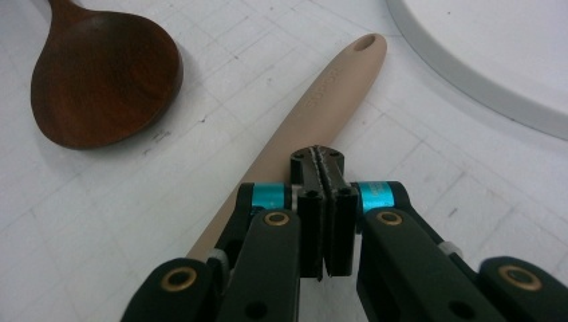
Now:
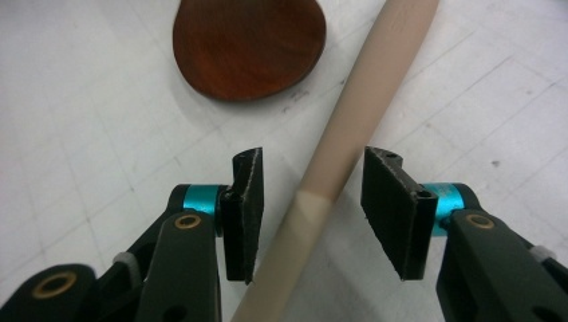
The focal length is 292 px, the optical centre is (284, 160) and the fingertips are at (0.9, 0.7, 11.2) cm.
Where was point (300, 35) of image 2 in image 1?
[158, 77]
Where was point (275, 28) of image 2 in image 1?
[138, 70]
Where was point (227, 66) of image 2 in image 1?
[87, 111]
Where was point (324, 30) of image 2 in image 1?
[177, 72]
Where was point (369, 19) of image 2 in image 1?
[233, 56]
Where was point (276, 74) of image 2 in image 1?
[132, 118]
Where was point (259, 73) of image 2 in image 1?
[119, 116]
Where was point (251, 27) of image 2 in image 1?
[117, 69]
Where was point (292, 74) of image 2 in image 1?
[143, 118]
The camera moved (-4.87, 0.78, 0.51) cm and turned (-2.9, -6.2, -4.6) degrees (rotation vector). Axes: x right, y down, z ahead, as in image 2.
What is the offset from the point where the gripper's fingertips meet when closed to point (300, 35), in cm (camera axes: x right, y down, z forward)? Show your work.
Match in image 1: (158, 77)
Lens distortion: small
Corrected for the turn = (158, 77) rotated by (2.9, 6.2, 4.6) degrees = (200, 56)
Shift in x = 200 - 300 = -100 px
Pixels from centre = 200 - 284 = -84 px
Depth = (focal length * move right - pixels from centre * move ahead) / shift = (292 * (-4.87) - (-84) * 0.51) / (-100) = (-1422.04 - (-42.84)) / (-100) = -1379.2 / (-100) = 13.8 cm
Right of the camera = (x - centre x) * depth / focal length = (300 - 284) * 13.8 / 292 = 0.8 cm
Down from the camera = (y - centre y) * depth / focal length = (35 - 160) * 13.8 / 292 = -5.9 cm
Offset = (right, down, depth) - fingertips = (0.8, -5.9, 13.8) - (0.9, 0.7, 11.2) = (-0.1, -6.6, 2.6) cm
Is that point where the fingertips would close? no
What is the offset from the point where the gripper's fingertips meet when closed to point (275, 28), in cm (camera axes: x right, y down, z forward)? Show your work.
Match in image 1: (138, 70)
Lens distortion: small
Corrected for the turn = (138, 70) rotated by (2.9, 6.2, 4.6) degrees = (181, 48)
Shift in x = 181 - 275 = -94 px
Pixels from centre = 181 - 284 = -103 px
Depth = (focal length * move right - pixels from centre * move ahead) / shift = (292 * (-4.87) - (-103) * 0.51) / (-94) = (-1422.04 - (-52.53)) / (-94) = -1369.51 / (-94) = 14.6 cm
Right of the camera = (x - centre x) * depth / focal length = (275 - 284) * 14.6 / 292 = -0.5 cm
Down from the camera = (y - centre y) * depth / focal length = (28 - 160) * 14.6 / 292 = -6.6 cm
Offset = (right, down, depth) - fingertips = (-0.5, -6.6, 14.6) - (0.9, 0.7, 11.2) = (-1.4, -7.3, 3.4) cm
Is that point where the fingertips would close? no
